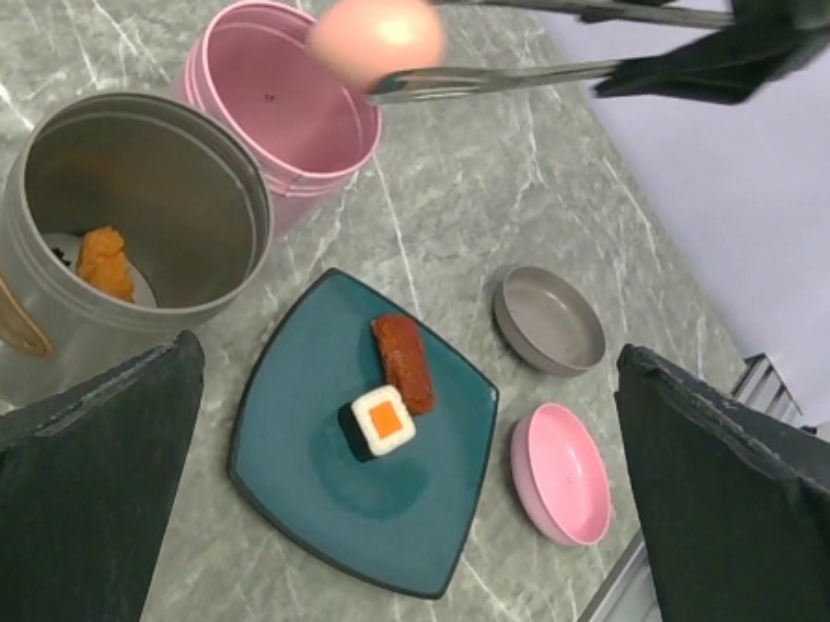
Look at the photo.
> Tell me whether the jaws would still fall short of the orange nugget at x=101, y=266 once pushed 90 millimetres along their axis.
yes
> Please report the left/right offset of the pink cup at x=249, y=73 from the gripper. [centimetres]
11.0 centimetres to the left
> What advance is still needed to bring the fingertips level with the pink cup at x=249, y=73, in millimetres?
287 millimetres
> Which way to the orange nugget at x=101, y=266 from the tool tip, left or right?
left
